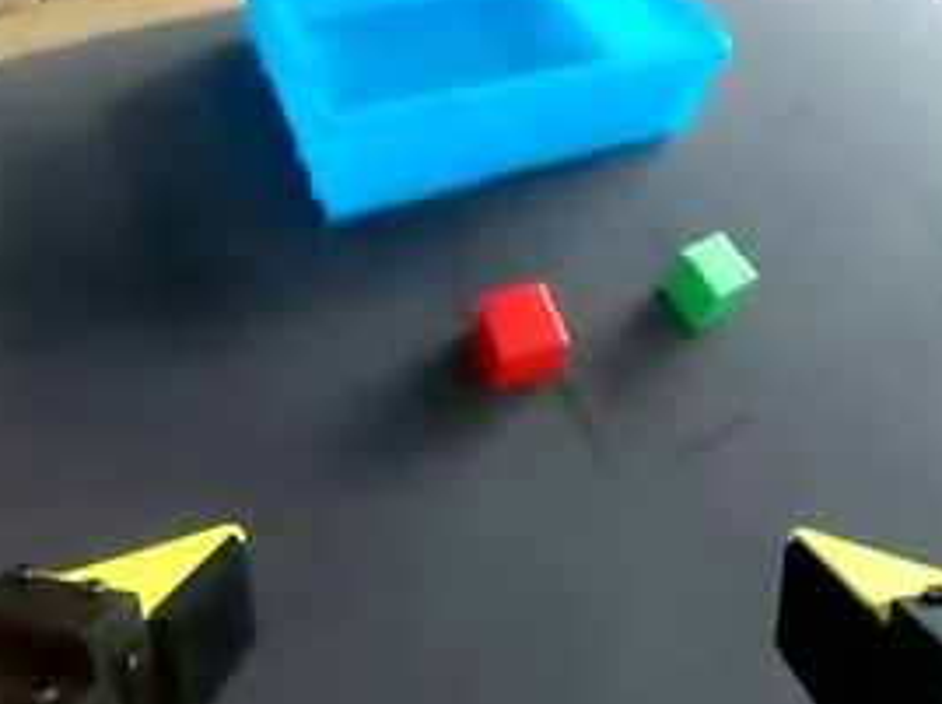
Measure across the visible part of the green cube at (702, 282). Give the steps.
True size ≈ 4.4 cm
Endpoints: (673, 311), (738, 247)
Size in pixels = √((738 - 673)² + (311 - 247)²) = 91 px
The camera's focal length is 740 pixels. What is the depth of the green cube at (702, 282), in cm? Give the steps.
Distance = focal length × true size / size in pixels = 740 × 4.4 / 91 = 35.8 cm
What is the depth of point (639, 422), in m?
0.32
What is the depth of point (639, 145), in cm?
41.4
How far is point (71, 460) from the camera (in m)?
0.25
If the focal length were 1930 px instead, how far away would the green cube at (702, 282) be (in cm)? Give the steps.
Distance = focal length × true size / size in pixels = 1930 × 4.4 / 91 = 93.3 cm
